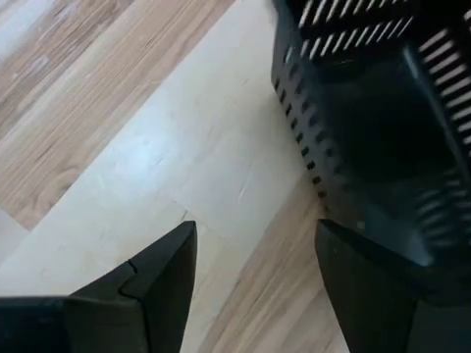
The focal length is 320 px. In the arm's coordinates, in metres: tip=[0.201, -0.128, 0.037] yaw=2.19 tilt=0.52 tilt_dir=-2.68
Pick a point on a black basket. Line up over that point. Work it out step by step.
Black basket: pixel (405, 74)
Where the gripper would land: (238, 234)
Gap right in the picture ≈ 0.088 m
Gap up in the picture ≈ 0.082 m
Picture right, in the arm's axes = (cos(yaw), sin(yaw)) = (cos(2.19), sin(2.19)) = (-0.580, 0.814)
Picture up, in the arm's axes = (-sin(yaw), cos(yaw)) = (-0.814, -0.580)
Move = gap right × picture right + gap up × picture up = 0.088 × (-0.580, 0.814) + 0.082 × (-0.814, -0.580) = (-0.118, 0.024) m
New position = tip + move = (0.201, -0.128) + (-0.118, 0.024) = (0.083, -0.104) m
Distance to move = √((-0.118)² + 0.024²) = 0.120 m
Lined up to begin with (within 0.02 m)? 0.120 ≥ 0.02, so no
